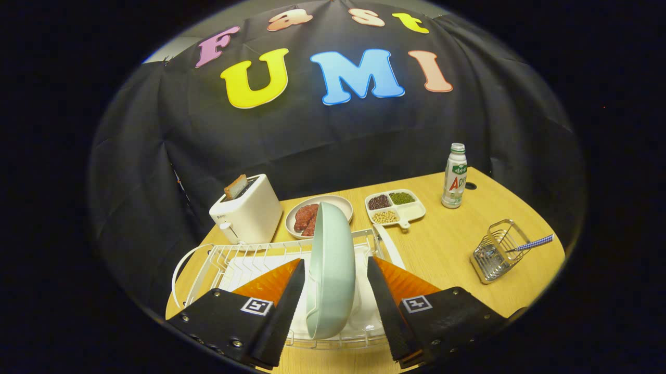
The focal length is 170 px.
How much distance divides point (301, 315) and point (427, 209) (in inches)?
17.12

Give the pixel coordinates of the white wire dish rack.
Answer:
(229, 257)

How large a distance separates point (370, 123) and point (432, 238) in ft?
1.852

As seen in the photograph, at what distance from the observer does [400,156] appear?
2.378 feet

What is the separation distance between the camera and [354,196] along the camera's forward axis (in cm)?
58.8

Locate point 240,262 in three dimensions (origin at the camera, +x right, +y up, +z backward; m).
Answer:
(-0.248, -0.202, -0.352)

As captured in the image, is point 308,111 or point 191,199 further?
point 191,199

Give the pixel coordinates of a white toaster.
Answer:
(250,213)

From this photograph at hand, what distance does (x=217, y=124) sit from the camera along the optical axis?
57.8 cm

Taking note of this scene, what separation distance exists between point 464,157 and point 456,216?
0.180 meters

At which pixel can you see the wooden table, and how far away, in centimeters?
[442, 244], 30.9 centimeters

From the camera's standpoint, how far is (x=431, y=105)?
62.0 centimetres

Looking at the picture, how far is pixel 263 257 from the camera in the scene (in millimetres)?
363

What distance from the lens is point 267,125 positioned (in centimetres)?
62.3

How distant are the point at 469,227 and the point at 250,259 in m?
0.556

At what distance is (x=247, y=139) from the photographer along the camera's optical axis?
2.086 ft

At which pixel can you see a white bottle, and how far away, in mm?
[454, 176], 358 mm

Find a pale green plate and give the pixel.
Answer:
(331,270)

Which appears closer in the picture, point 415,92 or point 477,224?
point 477,224

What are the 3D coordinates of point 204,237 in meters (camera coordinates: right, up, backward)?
(-0.855, -0.320, -0.812)

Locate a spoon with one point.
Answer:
(532,244)

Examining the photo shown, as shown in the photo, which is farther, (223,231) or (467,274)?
(223,231)

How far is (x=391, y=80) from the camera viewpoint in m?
0.567
